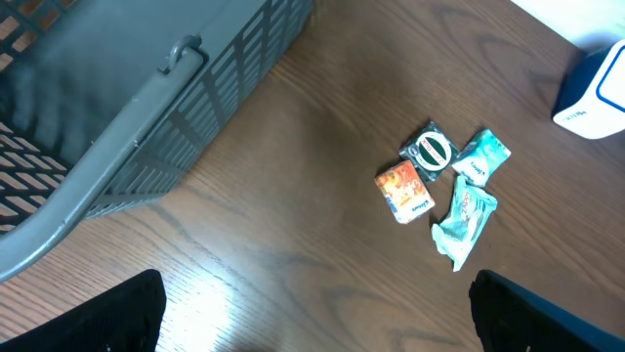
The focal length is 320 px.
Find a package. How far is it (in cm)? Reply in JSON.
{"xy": [400, 184], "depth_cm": 43.1}
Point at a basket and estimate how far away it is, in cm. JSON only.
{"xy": [103, 147], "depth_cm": 14.6}
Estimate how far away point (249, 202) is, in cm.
42.8
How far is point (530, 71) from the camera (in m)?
0.52
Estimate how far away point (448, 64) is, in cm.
49.9
